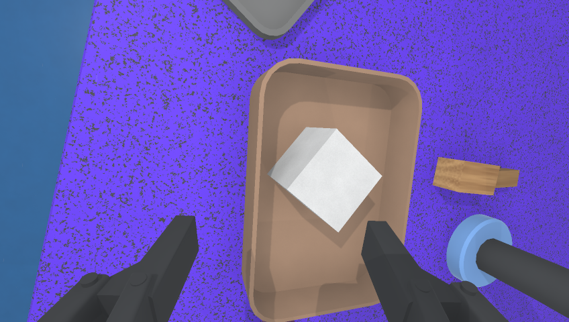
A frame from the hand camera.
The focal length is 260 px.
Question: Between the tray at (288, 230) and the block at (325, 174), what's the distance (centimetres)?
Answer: about 8.6 centimetres

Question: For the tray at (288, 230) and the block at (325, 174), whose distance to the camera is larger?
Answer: the tray

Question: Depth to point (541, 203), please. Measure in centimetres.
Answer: about 36.7 centimetres

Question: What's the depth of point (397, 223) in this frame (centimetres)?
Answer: about 24.8 centimetres

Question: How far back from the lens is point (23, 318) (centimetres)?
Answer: about 97.5 centimetres

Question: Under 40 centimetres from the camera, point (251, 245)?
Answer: yep

